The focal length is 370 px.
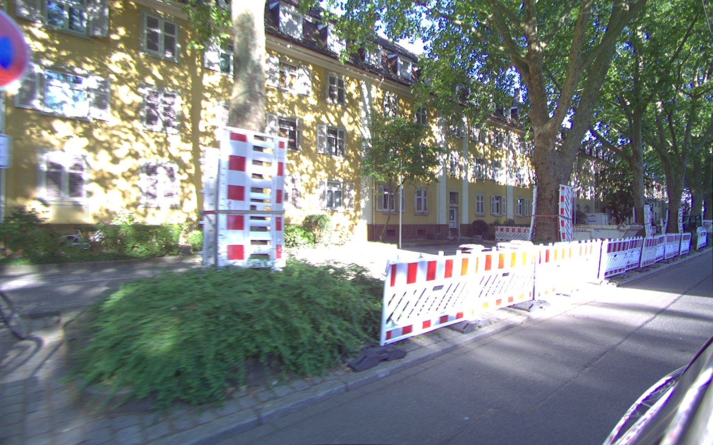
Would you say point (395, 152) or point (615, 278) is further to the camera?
point (395, 152)

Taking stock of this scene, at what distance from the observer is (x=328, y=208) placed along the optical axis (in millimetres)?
20427

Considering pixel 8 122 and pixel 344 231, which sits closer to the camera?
pixel 8 122

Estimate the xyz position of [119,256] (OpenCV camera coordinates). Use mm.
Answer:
(-7075, 1130, 11198)

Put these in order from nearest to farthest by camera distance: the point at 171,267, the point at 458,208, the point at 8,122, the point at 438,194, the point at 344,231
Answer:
the point at 171,267 < the point at 8,122 < the point at 344,231 < the point at 438,194 < the point at 458,208

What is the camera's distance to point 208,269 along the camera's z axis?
4.64 metres

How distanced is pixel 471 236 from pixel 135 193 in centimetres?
1932

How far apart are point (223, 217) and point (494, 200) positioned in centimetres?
3050

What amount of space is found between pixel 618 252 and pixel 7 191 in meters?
19.2

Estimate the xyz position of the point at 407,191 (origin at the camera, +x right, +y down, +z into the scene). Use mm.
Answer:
(3745, -1728, 24805)

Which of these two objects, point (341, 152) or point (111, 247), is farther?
point (341, 152)

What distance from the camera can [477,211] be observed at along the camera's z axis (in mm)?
30323

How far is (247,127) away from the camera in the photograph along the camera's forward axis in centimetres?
523

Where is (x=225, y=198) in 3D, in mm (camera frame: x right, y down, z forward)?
(-1748, -267, 5087)

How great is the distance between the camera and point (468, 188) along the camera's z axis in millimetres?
29251

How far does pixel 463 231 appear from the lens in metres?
28.7

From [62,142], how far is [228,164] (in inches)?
466

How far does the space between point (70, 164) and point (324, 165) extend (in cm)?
1117

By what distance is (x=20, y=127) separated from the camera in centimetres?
1230

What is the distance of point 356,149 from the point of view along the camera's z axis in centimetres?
2184

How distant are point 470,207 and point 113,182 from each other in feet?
79.9

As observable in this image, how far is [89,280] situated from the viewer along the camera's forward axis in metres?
8.60

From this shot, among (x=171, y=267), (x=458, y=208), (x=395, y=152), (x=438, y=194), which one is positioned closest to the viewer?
(x=171, y=267)
